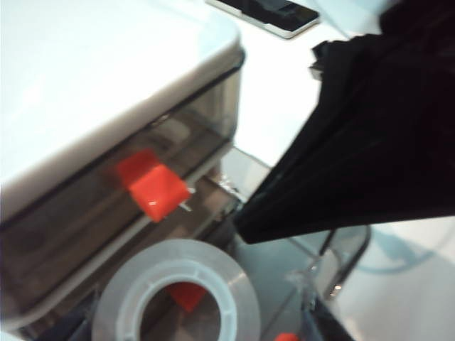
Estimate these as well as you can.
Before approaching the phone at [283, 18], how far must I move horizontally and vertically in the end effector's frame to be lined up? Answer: Right: 7.3 cm, up: 4.8 cm
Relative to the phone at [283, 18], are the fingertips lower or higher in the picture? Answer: Lower
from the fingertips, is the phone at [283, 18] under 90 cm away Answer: Yes
